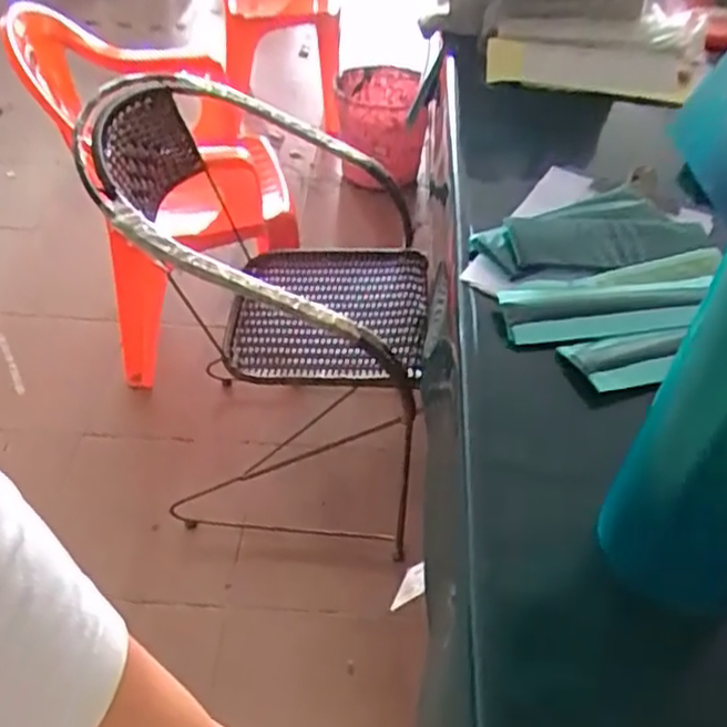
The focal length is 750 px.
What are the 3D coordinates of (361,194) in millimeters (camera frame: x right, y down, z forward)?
(-6, -594, 2653)

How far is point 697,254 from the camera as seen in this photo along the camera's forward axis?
2.844 feet

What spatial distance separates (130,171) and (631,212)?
0.791 m

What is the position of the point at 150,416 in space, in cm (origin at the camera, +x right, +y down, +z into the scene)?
(-51.6, 12.7, 182.4)

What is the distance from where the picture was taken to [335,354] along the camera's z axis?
1.288 m

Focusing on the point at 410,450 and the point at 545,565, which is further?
the point at 410,450

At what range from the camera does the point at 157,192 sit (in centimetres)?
127.0

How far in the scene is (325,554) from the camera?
4.860 feet

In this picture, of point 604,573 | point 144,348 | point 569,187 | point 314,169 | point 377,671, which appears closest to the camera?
point 604,573

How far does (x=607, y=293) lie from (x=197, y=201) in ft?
3.195

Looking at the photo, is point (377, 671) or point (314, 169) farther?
point (314, 169)

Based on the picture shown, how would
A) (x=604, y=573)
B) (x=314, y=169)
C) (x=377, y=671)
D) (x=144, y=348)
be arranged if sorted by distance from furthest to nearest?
(x=314, y=169) > (x=144, y=348) > (x=377, y=671) > (x=604, y=573)

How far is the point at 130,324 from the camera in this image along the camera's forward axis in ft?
6.076

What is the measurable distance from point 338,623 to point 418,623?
15.5 cm

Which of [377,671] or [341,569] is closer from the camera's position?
[377,671]

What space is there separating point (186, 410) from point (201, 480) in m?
0.197

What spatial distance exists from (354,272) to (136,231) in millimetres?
574

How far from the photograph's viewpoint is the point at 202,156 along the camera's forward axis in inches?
57.87

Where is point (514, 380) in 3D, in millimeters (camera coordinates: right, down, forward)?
(191, 22, 955)

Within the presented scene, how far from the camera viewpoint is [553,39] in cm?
131.1

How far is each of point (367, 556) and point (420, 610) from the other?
0.182 metres

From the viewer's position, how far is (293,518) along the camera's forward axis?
1525mm

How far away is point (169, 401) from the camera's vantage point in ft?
6.004
